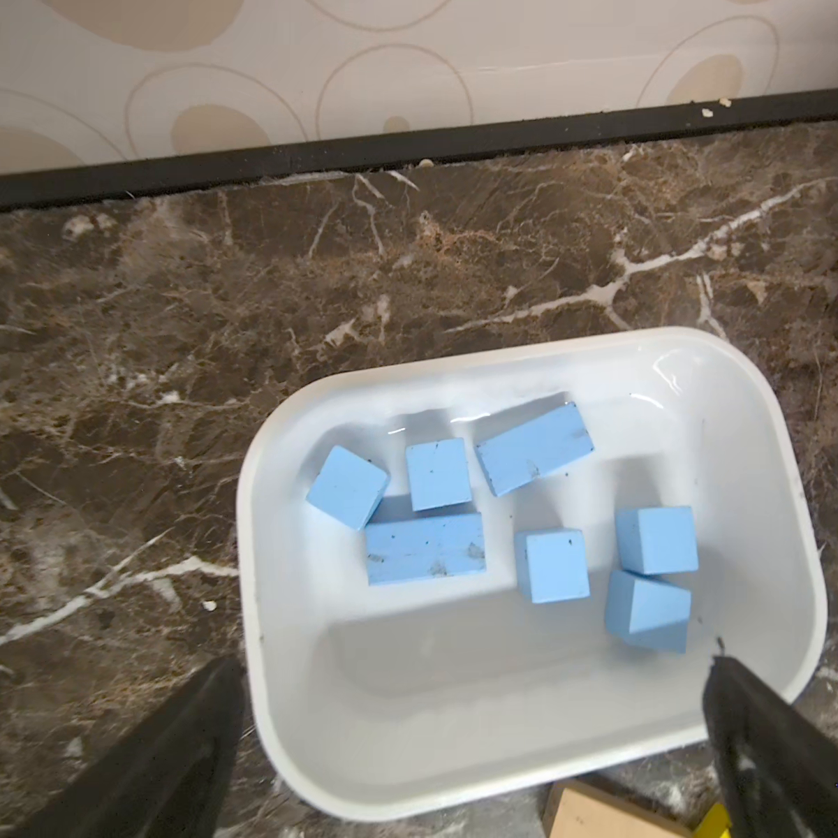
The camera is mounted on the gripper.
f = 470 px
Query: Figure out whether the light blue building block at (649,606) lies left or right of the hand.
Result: right
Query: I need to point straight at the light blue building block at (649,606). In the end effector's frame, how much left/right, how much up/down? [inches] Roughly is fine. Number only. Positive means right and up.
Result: [3, -4]
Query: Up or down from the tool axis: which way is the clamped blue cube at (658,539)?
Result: down
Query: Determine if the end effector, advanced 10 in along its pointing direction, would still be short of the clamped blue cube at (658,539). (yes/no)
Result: no
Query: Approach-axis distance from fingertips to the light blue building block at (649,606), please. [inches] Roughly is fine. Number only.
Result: 4
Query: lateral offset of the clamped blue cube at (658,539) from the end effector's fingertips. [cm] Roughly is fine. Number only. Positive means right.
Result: 9
